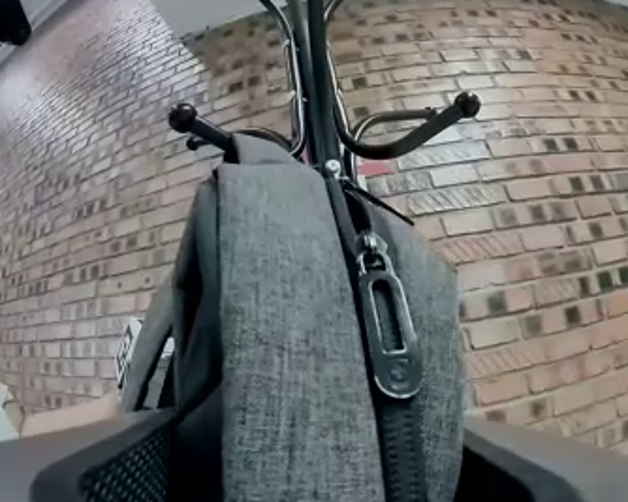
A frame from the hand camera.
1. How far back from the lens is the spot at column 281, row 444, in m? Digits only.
0.056
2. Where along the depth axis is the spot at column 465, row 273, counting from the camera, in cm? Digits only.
57.3
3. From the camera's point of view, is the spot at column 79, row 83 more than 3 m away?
No.
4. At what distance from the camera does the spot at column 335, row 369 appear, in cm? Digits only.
6.8
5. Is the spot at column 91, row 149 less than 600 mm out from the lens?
No.
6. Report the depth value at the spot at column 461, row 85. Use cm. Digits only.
71.2
